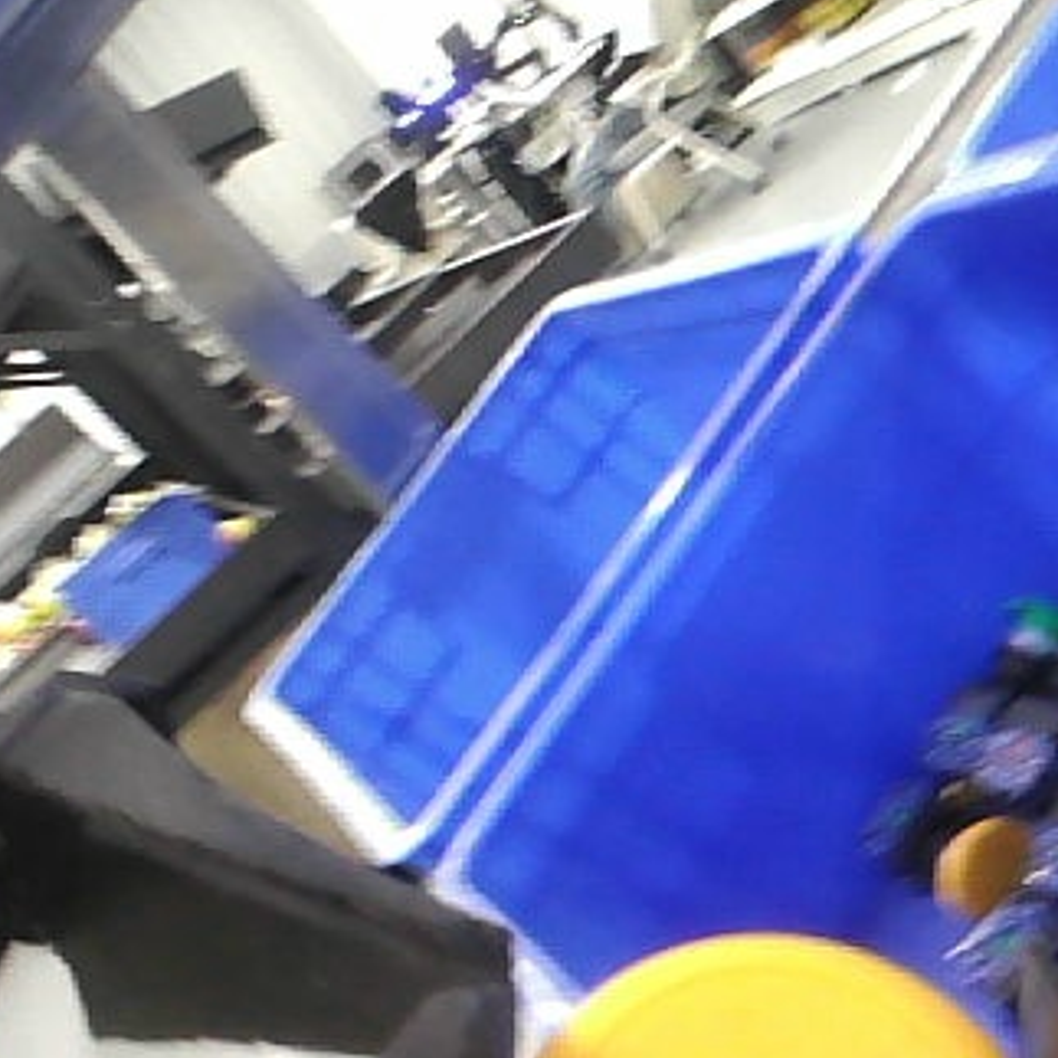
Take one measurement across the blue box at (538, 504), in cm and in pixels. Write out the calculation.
Actual size ≈ 32.8 cm
Edge pixels: (326, 799), (714, 262)
Size in pixels = sqrt((714 - 326)^2 + (799 - 262)^2) = 663 px
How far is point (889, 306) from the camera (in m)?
0.618
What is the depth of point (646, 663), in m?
0.592
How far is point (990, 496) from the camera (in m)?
0.646
